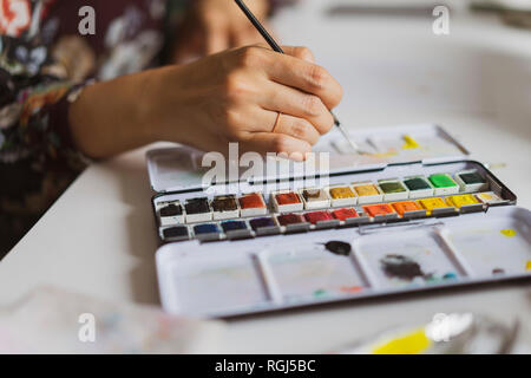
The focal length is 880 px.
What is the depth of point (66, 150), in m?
0.61
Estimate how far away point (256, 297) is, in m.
0.44
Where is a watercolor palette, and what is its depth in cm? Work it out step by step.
Location: (328, 204)
Edges: (158, 222), (502, 187)
Span in the image = sqrt((502 - 158)^2 + (222 - 187)^2) = 346 px
True span: about 19.7 cm
Distance from the camera = focal length * true span / span in the image = 880 * 19.7 / 346 = 50.1 cm
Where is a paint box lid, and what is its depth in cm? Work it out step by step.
Location: (333, 143)
Edges: (149, 174), (458, 143)
Span in the image = sqrt((458 - 149)^2 + (174 - 143)^2) = 311 px
True span: about 19.8 cm
Distance from the camera = focal length * true span / span in the image = 880 * 19.8 / 311 = 56.0 cm
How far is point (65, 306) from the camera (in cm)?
43.3
